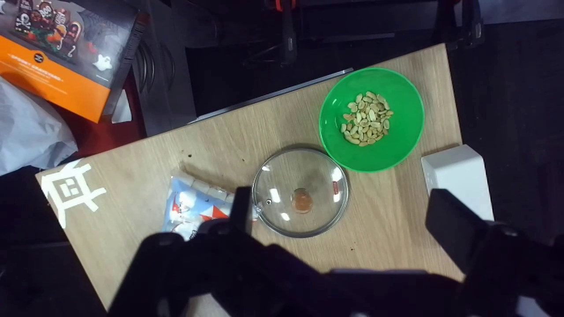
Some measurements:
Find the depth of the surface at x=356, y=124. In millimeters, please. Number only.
541

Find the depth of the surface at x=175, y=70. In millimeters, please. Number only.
1036

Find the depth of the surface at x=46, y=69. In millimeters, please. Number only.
670

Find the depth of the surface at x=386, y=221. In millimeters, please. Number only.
609

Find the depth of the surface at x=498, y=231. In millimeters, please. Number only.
116

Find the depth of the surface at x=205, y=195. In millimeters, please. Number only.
545

